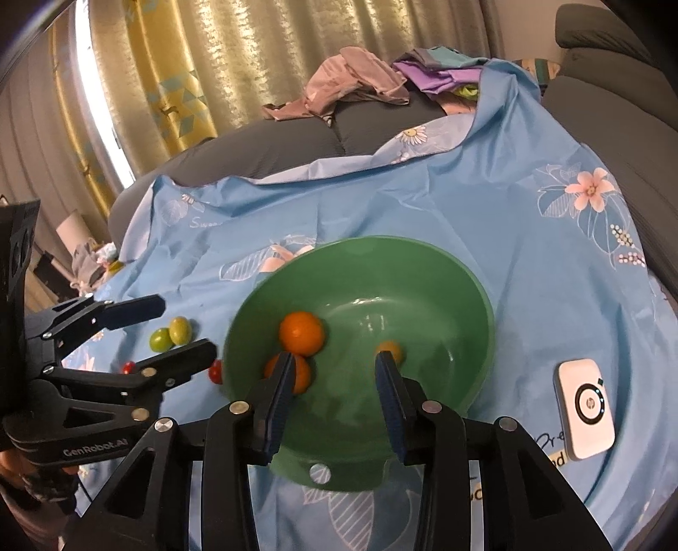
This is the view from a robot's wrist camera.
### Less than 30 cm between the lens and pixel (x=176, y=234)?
No.

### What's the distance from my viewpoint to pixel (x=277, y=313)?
25.4 cm.

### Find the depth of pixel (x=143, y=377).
9.0 cm.

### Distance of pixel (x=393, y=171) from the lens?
52.4 cm.

